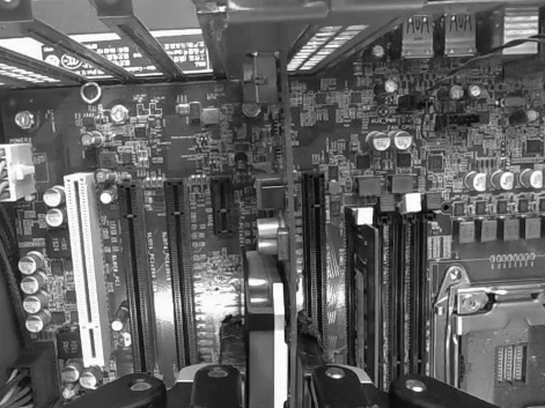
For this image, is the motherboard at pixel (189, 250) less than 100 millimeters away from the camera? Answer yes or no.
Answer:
No
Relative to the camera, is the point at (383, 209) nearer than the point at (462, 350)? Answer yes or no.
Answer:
Yes
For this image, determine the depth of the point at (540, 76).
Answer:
209 millimeters
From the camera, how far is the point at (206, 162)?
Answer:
203 millimeters
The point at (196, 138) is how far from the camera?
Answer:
201 millimeters
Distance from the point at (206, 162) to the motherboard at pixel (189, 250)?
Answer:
41 millimeters
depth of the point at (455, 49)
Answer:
191 millimeters
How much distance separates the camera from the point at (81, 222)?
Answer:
191 millimeters
